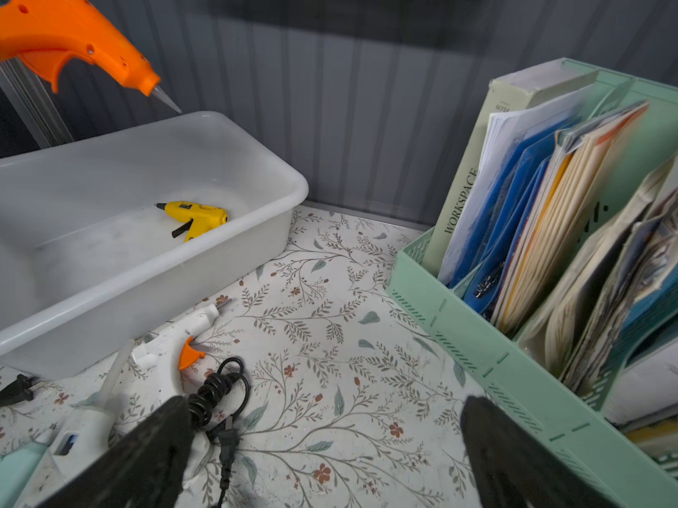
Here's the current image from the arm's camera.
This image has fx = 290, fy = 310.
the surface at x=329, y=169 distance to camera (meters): 0.577
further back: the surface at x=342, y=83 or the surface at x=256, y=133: surface at x=256, y=133
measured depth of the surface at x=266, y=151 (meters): 0.463
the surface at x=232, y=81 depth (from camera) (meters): 0.505
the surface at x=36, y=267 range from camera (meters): 0.426
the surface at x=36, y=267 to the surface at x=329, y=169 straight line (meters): 0.502
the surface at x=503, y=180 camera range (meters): 0.323
